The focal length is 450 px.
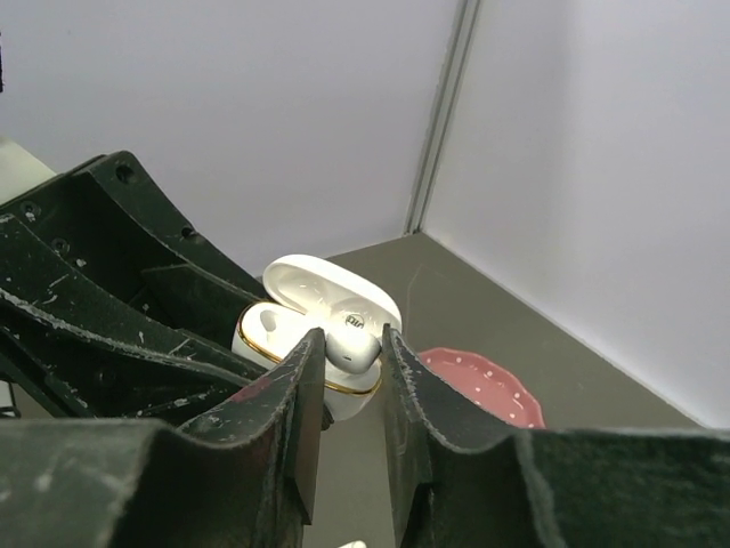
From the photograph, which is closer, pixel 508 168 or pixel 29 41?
pixel 29 41

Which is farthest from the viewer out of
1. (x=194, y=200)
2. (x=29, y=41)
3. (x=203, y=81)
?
(x=194, y=200)

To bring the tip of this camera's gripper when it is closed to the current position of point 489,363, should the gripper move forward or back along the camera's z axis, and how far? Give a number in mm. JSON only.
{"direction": "forward", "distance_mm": 452}

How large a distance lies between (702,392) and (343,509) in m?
0.541

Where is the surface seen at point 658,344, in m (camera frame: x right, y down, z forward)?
(0.437, 0.099, 0.657)

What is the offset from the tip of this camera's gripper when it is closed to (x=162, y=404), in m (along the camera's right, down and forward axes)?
(-0.068, 0.025, 0.008)

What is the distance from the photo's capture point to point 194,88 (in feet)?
1.817

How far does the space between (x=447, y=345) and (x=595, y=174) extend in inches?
13.39

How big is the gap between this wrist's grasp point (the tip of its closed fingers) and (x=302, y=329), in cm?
1.9

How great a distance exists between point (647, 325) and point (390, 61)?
0.570 metres

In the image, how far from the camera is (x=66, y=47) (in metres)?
0.456

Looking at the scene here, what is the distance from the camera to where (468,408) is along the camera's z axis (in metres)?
0.084

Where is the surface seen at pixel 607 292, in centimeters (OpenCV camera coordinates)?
(38.1, 2.4, 69.8)

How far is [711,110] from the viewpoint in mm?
542

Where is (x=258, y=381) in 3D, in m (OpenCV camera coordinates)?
(-0.024, 0.024, 0.101)

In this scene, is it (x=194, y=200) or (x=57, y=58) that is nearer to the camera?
(x=57, y=58)

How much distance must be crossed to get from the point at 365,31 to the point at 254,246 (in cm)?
37.3

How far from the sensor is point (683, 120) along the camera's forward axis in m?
0.566

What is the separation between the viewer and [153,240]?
0.168 m

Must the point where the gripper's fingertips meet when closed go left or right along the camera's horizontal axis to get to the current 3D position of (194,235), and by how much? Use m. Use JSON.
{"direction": "left", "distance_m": 0.065}

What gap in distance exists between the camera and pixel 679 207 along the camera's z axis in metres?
0.593

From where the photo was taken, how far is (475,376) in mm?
599

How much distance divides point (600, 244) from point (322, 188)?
458mm

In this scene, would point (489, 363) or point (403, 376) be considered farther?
point (489, 363)

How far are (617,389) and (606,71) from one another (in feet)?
1.481

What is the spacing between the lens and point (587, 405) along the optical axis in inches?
23.71

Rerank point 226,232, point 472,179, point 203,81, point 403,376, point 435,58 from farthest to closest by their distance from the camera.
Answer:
1. point 472,179
2. point 435,58
3. point 226,232
4. point 203,81
5. point 403,376
